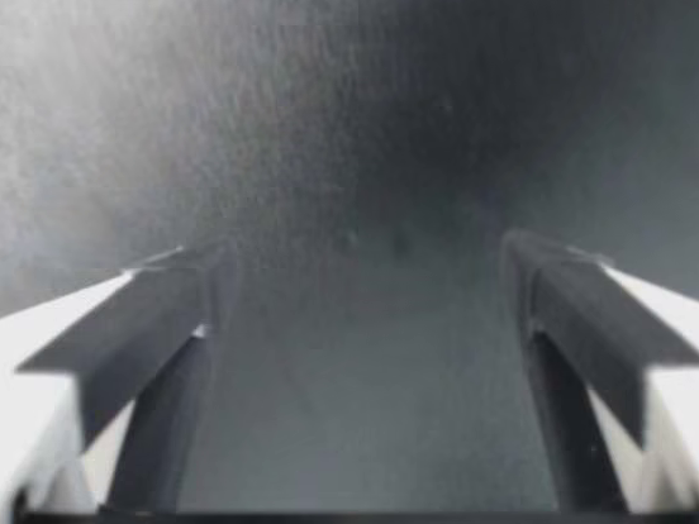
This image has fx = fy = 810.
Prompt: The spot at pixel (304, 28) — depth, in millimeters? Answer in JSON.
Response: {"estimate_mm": 233}

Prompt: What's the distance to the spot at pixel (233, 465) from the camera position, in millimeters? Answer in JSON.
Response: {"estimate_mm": 277}

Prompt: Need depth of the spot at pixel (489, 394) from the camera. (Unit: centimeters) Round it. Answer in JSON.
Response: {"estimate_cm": 26}

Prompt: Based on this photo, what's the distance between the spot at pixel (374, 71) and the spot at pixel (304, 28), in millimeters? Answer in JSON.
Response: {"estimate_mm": 24}

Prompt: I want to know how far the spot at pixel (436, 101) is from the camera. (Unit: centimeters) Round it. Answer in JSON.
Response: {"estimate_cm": 23}

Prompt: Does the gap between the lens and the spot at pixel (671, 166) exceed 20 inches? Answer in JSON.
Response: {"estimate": false}

